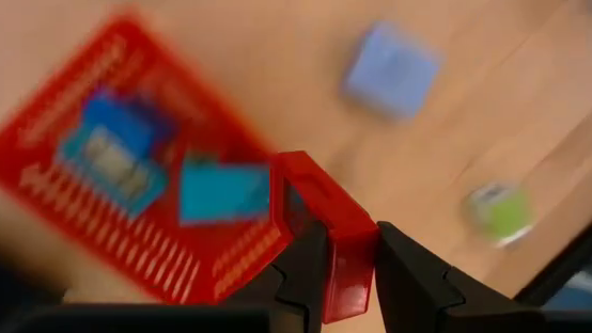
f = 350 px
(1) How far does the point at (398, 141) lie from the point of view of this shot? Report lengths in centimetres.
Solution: 26.9 centimetres
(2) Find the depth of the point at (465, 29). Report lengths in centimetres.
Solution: 26.0 centimetres
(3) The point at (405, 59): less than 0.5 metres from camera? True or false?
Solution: true
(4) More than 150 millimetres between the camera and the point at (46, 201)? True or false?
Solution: true
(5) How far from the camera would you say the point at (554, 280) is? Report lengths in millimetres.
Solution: 321 millimetres
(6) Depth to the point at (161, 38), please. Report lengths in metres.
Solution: 0.231 metres
